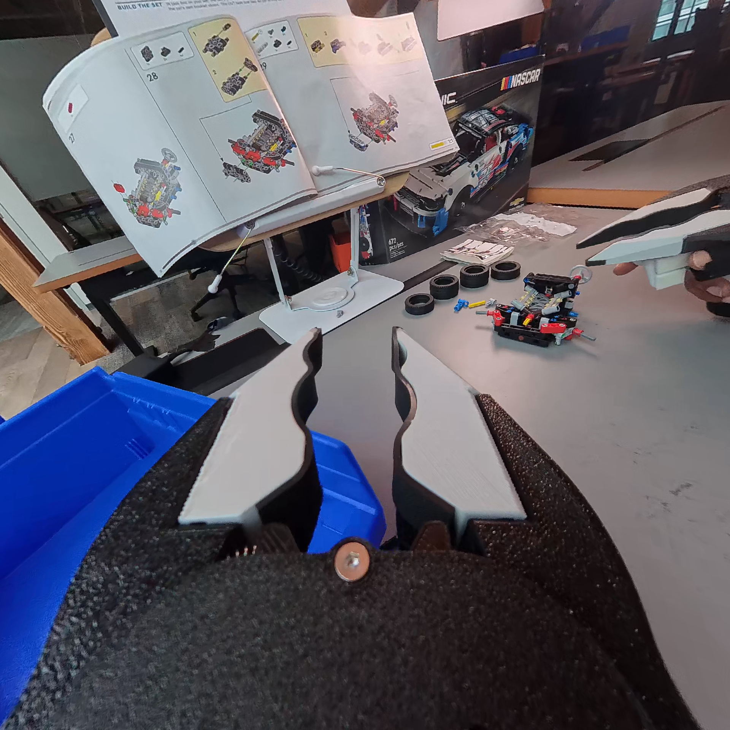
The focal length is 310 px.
Prompt: Which is nearer in depth, the surface at (80,392) or the surface at (231,437)?
Response: The surface at (231,437).

Prompt: Which is nearer in depth, the surface at (708,20) or the surface at (592,260)?
Response: The surface at (592,260).

Prompt: Which is nearer in depth, the surface at (8,189) or the surface at (90,468)?
Response: The surface at (90,468).

Prompt: From where this photo was taken, how far away is the surface at (326,49)?
Response: 15.1 inches.

Prompt: what's the real distance the surface at (8,189) to the surface at (231,437)
Response: 154.1 inches.

Prompt: Judging from the image, how far is the surface at (592,260) from the surface at (90,468)?
Response: 20.4 inches.

